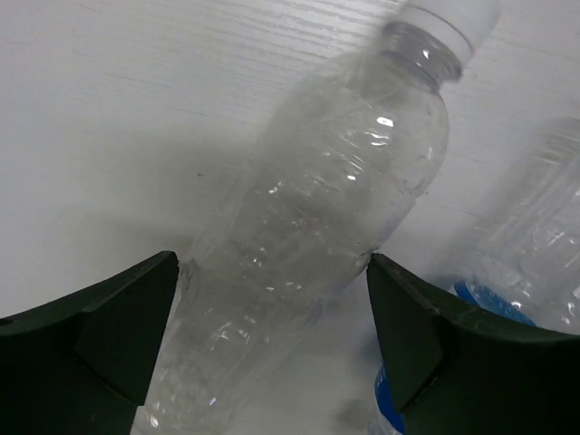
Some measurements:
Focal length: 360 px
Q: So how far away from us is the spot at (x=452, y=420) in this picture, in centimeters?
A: Looks like 7.6 centimeters.
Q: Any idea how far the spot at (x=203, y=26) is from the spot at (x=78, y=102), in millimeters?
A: Roughly 70 millimeters in a straight line.
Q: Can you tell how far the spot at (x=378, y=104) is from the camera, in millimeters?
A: Roughly 157 millimeters.
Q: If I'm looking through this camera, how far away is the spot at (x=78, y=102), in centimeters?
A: 16.8 centimeters from the camera.
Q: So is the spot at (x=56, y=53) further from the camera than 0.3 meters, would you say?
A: No.
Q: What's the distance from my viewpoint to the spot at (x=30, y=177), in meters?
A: The spot at (x=30, y=177) sits about 0.181 meters away.
